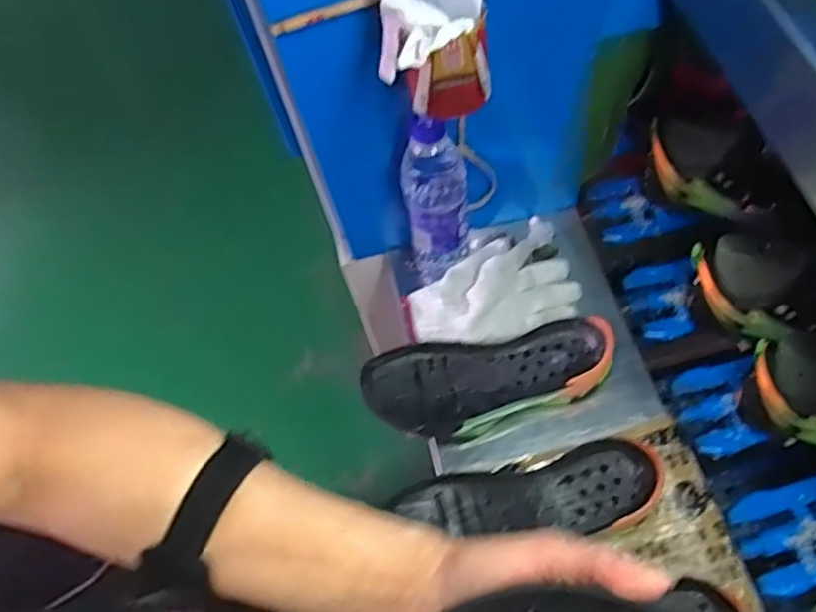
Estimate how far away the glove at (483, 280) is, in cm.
73.9
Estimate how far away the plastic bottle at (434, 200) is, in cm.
69.3
